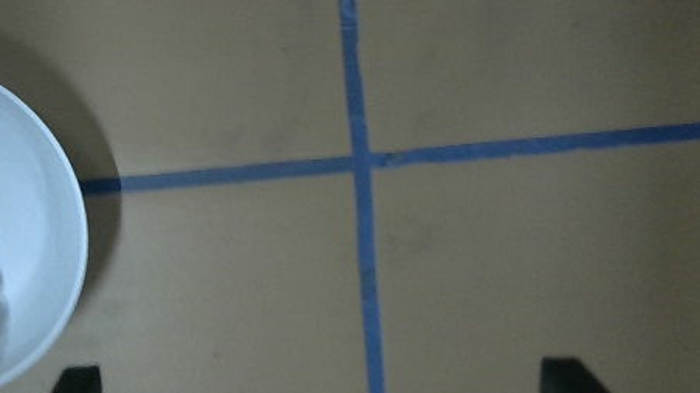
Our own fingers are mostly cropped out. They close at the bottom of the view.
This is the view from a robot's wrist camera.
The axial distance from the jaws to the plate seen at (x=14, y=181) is 11 in.
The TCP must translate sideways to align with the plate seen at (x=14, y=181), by 7 in left.
